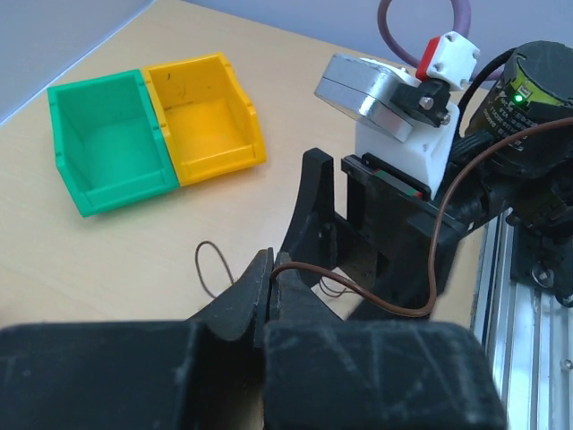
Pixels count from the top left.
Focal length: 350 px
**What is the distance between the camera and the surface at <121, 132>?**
518 mm.

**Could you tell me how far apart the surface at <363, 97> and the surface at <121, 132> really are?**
My estimate is 464 mm.

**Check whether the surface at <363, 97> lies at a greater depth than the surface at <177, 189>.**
no

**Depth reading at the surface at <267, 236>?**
About 446 mm.

